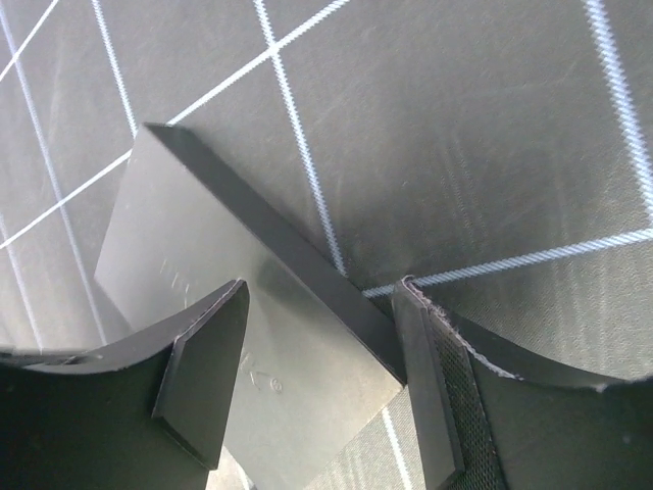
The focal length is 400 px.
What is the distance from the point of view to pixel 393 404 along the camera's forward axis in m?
0.164

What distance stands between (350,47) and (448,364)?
116mm

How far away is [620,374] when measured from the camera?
11.9 centimetres

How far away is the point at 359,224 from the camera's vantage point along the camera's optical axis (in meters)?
0.157

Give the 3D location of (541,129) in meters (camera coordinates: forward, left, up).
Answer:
(0.119, -0.064, 0.035)

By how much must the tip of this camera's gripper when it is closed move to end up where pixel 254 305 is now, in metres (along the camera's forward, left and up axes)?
(0.010, 0.026, -0.006)

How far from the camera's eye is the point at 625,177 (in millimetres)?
110

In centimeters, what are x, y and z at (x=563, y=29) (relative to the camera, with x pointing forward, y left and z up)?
(11.2, -6.7, 6.1)

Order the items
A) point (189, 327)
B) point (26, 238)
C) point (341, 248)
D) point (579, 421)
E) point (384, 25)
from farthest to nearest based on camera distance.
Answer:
1. point (26, 238)
2. point (341, 248)
3. point (384, 25)
4. point (189, 327)
5. point (579, 421)

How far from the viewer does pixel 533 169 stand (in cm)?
12.2

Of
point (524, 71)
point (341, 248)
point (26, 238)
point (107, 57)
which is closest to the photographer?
point (524, 71)

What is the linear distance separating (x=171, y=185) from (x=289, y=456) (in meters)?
0.125

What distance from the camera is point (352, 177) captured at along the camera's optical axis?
156 millimetres

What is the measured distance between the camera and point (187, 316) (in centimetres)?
10.3

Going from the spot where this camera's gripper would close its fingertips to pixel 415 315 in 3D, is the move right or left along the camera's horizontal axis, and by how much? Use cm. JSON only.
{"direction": "right", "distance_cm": 3.0}

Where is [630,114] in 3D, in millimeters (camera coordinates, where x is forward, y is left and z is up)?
(108, -82, 35)

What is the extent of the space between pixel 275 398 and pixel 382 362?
2.09 inches

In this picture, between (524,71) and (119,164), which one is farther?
(119,164)

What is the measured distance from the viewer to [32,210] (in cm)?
30.5

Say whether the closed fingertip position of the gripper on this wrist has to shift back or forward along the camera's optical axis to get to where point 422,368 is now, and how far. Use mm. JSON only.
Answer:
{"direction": "back", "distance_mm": 35}

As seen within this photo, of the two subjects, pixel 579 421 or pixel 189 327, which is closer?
pixel 579 421

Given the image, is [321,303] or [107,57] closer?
[321,303]

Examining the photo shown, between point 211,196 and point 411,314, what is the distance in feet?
0.300

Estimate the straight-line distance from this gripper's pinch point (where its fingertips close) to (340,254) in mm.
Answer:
22

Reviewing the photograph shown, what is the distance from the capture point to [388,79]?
14.1 centimetres

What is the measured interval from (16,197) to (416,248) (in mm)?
330

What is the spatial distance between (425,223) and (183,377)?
95mm
